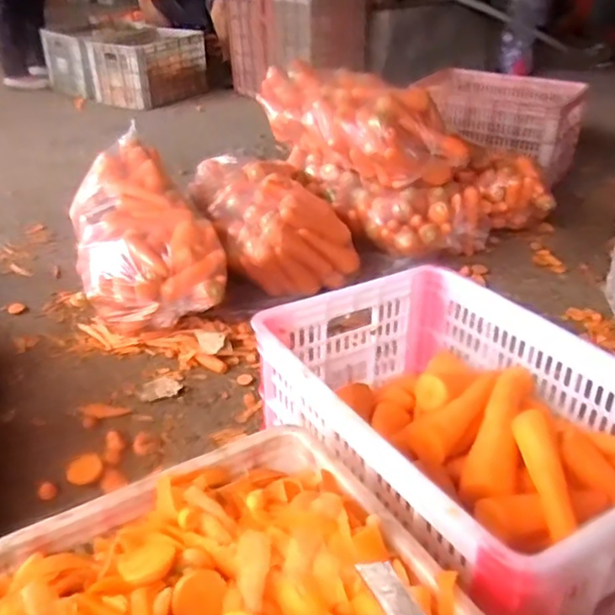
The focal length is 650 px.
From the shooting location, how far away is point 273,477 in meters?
0.69

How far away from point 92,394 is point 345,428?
2.062 feet

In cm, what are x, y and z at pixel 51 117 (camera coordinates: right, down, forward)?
(-96.9, -72.1, 245.1)

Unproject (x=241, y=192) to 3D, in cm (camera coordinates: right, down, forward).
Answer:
(-14.8, -26.0, 145.6)

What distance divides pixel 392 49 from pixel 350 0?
29.5 cm

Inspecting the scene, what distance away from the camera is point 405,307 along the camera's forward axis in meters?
1.02

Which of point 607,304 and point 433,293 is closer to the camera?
point 433,293

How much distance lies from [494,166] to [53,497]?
1227 millimetres

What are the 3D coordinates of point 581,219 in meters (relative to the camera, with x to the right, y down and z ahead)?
(0.821, -0.264, 1.934)

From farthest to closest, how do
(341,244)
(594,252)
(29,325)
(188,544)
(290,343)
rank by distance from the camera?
(594,252) → (341,244) → (29,325) → (290,343) → (188,544)

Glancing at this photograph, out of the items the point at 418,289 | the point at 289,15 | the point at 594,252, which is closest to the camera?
the point at 418,289

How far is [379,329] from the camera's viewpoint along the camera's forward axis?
3.346ft

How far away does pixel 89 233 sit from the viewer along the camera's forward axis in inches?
54.29

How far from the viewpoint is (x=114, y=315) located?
4.085ft

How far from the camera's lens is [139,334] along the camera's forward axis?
1.30 meters

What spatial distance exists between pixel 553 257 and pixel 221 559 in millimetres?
1335

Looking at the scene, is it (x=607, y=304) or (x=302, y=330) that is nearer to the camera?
(x=302, y=330)

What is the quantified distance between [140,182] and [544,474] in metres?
1.07

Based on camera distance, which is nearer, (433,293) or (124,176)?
(433,293)

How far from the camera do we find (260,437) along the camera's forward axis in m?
0.71

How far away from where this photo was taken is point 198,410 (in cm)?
113.6

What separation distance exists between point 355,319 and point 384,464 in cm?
69.1

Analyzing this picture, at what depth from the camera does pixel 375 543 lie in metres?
0.57
